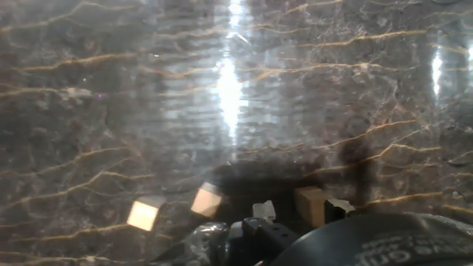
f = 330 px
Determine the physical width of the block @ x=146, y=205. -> 0.9 in
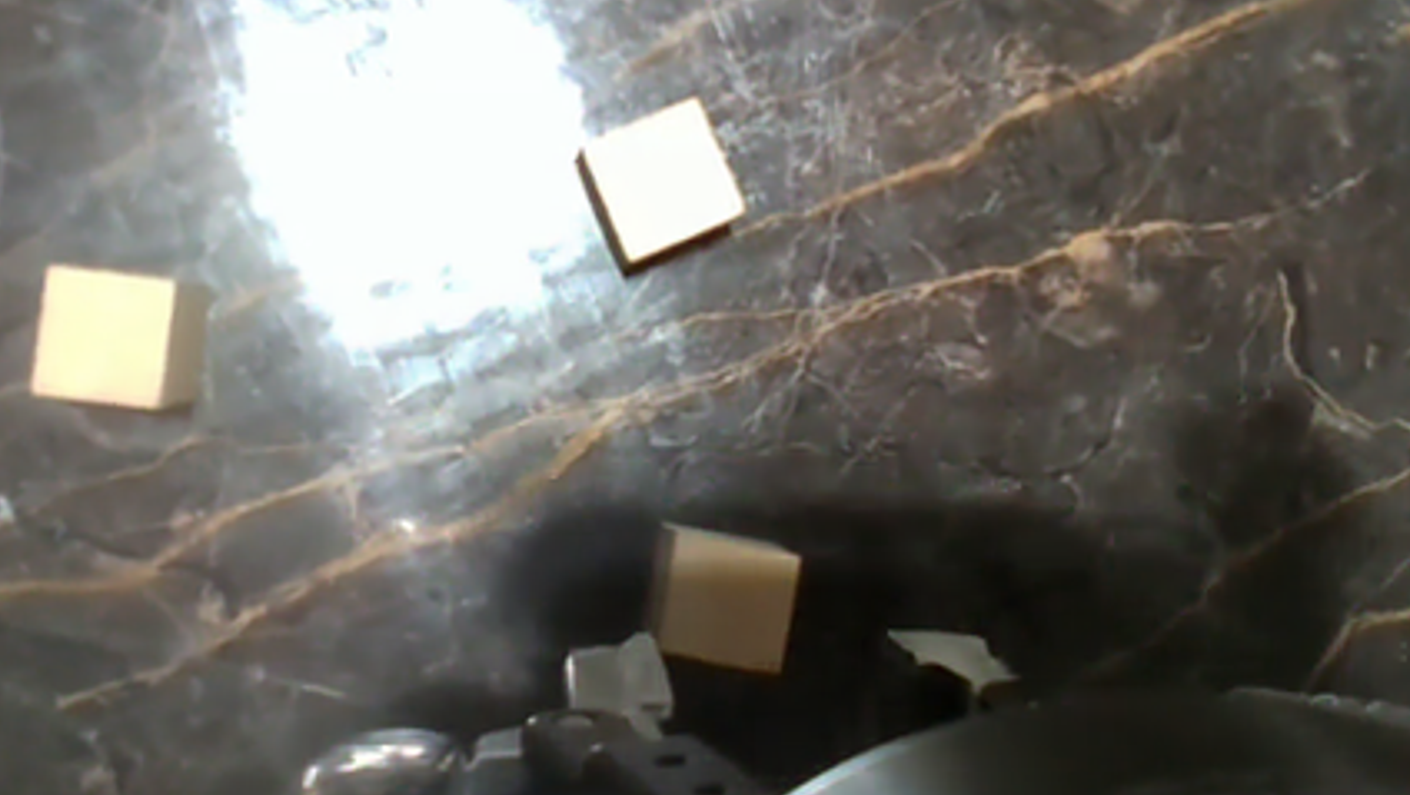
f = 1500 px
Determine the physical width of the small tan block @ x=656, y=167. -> 0.8 in
